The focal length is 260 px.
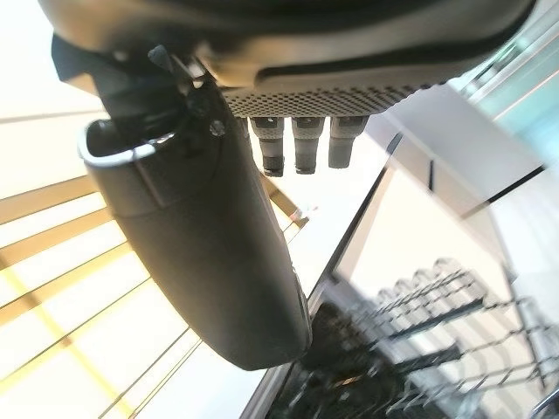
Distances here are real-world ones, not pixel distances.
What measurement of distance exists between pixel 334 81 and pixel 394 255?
2.591ft

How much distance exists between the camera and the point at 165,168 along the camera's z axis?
52 millimetres

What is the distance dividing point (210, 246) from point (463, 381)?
0.595 m

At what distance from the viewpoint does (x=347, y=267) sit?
0.590 metres

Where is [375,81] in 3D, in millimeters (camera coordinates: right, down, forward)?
(24, -33, 64)

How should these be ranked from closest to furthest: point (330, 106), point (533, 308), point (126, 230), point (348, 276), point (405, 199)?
point (126, 230) → point (330, 106) → point (533, 308) → point (348, 276) → point (405, 199)

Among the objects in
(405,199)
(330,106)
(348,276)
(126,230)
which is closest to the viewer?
(126,230)

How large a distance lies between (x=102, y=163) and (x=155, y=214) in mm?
13

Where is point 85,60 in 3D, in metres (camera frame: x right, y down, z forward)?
(-0.035, -0.029, 0.048)

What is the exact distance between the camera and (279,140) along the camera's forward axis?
161mm

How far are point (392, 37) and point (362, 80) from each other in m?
0.015

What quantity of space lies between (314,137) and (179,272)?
0.388 ft

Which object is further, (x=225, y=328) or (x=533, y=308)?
(x=533, y=308)

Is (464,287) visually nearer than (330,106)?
No

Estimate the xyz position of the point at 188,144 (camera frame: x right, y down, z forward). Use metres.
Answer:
(-0.017, -0.014, 0.052)

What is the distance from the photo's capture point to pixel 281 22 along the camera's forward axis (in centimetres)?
4.5

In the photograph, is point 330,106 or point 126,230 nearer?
point 126,230

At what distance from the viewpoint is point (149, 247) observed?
6.2 centimetres

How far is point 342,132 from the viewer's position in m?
0.136

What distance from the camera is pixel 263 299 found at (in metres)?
0.072

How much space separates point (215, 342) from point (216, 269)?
0.094ft

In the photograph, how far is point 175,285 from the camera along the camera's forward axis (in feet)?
0.219

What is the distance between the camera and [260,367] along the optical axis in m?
0.088
